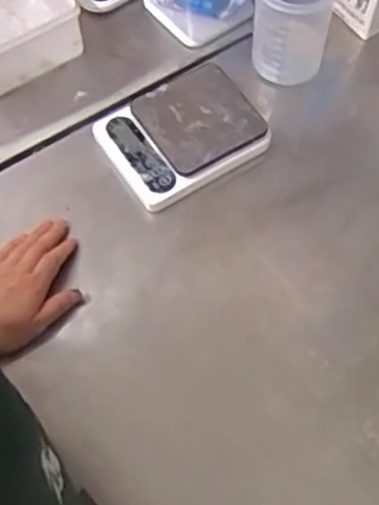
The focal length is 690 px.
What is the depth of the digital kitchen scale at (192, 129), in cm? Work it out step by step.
Edge pixels: (117, 171), (247, 98)
True size: about 17.7 cm
Size in the image = sqrt((247 - 117)^2 + (171 - 98)^2) = 149 px
Distance = focal length * true size / size in the image = 690 * 17.7 / 149 = 82.0 cm
